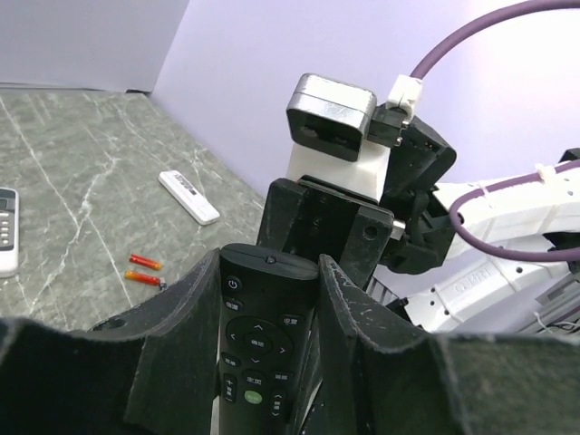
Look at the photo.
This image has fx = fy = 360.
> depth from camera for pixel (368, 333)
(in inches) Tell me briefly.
The distance from the camera to pixel (368, 333) is 2.8 inches.
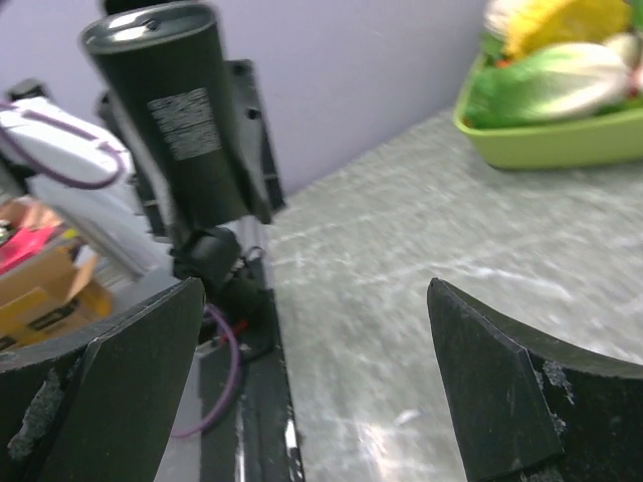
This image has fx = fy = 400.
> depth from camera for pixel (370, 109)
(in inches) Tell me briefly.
The distance from the camera to pixel (370, 109) is 30.1 inches.
